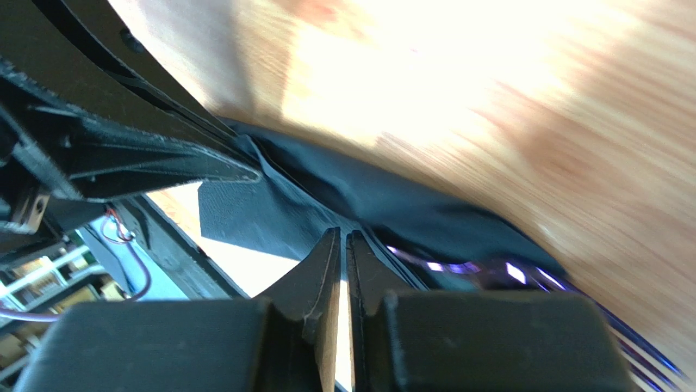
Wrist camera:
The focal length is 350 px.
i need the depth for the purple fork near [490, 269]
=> 4.9 in, roughly.
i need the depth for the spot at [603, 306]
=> 4.3 in, roughly.
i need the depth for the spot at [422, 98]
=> 4.5 in, roughly.
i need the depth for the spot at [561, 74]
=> 3.4 in, roughly.
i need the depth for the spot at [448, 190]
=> 4.9 in, roughly.
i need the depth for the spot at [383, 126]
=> 5.1 in, roughly.
